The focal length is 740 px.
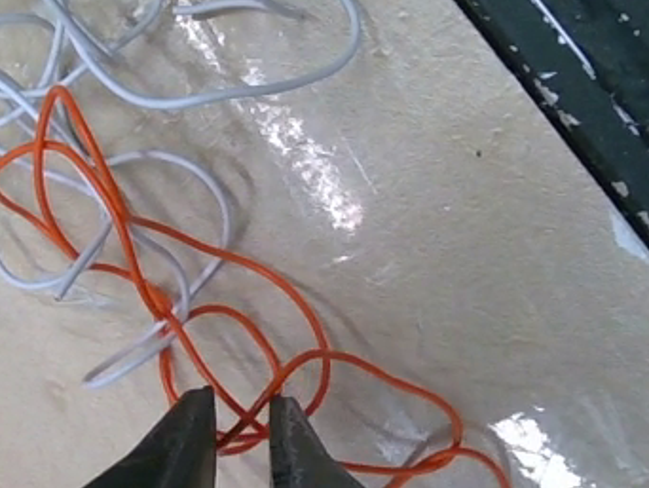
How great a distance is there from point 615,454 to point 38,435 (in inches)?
5.98

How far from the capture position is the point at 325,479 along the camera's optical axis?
0.098m

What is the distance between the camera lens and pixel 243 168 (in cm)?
17.7

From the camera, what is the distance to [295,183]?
0.175 metres

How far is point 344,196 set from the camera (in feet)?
0.567

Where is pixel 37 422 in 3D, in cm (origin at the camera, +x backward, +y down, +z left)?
(-20.3, 5.1, 8.2)

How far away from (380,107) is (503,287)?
0.049 m

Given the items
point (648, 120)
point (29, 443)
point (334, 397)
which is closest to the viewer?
point (648, 120)

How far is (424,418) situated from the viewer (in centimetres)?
17.7

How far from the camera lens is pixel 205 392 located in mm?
151

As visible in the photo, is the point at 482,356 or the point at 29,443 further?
the point at 29,443

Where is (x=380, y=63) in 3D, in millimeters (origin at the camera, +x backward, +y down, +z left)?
(-166, -39, -12)

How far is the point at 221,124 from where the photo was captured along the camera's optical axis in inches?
6.95

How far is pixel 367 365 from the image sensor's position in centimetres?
17.8

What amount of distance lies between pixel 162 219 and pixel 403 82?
0.067 m

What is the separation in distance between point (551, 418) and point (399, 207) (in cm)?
6.0

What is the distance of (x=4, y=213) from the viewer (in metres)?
0.194

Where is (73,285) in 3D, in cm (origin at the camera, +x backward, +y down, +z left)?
(-19.2, 1.1, 6.7)

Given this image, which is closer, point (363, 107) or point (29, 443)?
point (363, 107)

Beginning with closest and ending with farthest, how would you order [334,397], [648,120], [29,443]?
[648,120]
[334,397]
[29,443]

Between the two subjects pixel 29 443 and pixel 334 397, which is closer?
pixel 334 397

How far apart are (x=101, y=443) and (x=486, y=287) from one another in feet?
0.369
